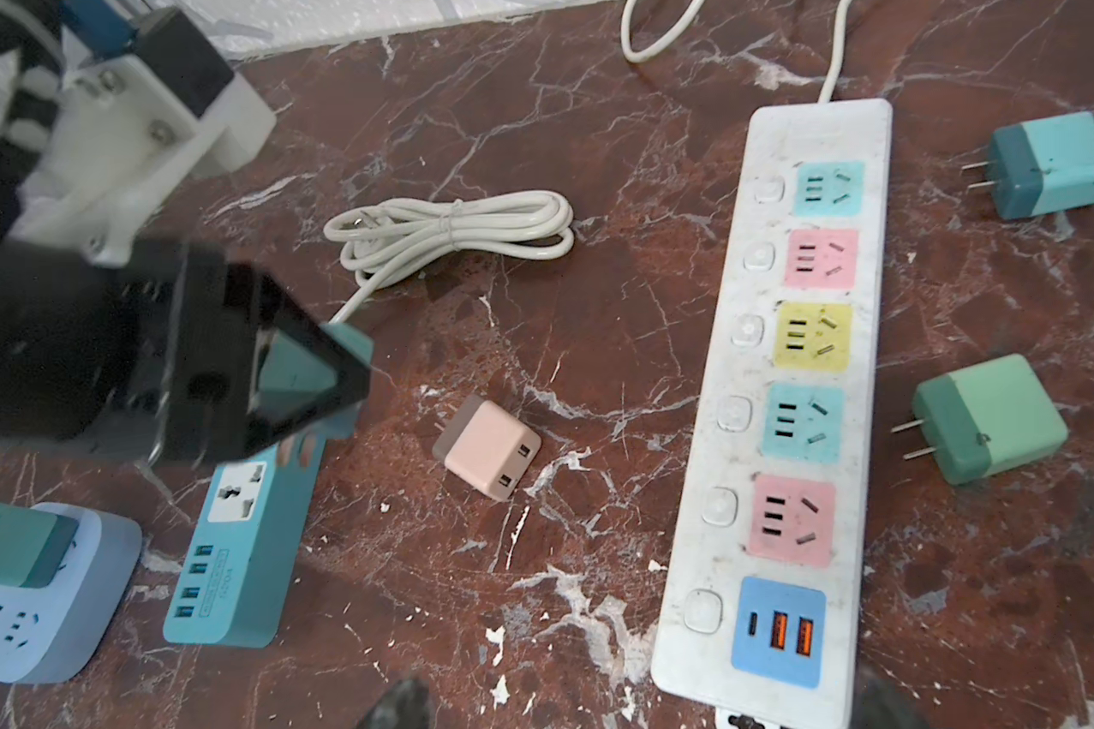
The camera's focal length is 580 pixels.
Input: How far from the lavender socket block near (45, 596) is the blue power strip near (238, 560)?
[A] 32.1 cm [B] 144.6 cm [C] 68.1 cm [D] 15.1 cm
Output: [D]
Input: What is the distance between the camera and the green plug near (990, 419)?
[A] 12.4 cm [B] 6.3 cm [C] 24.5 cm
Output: [C]
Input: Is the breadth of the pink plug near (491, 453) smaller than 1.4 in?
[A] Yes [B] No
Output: [B]
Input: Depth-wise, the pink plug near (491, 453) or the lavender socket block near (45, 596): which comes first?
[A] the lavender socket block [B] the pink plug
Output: [B]
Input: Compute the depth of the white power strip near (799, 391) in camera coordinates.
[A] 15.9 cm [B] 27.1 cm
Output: [B]
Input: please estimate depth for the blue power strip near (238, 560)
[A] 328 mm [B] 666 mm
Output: [A]
